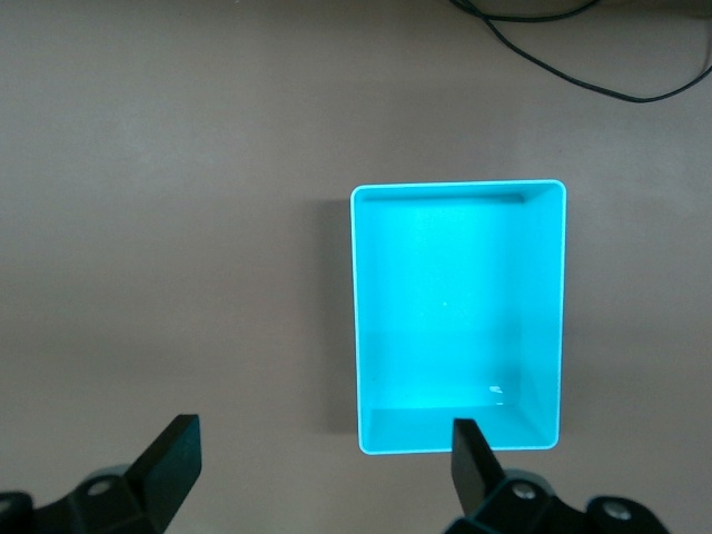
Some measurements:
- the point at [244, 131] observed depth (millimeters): 561
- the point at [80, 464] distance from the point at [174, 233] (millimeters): 366
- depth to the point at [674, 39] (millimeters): 548
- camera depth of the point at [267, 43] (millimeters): 548
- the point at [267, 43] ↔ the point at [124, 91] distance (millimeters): 197
